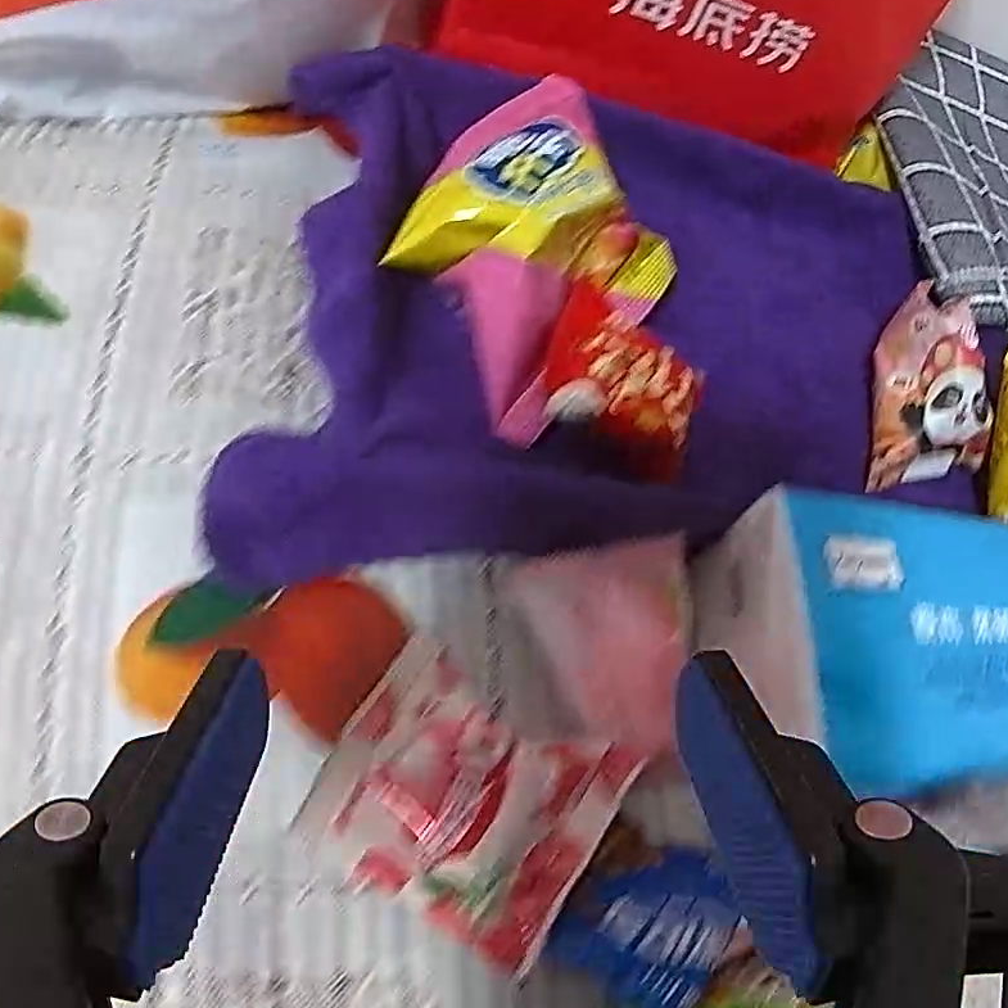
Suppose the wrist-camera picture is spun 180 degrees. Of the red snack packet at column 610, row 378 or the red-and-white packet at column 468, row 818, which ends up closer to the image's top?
The red-and-white packet
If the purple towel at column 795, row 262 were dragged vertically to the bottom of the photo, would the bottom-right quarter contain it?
Yes
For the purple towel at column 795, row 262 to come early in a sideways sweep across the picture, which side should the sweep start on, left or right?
Right
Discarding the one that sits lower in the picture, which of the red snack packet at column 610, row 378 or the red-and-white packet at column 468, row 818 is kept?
The red snack packet
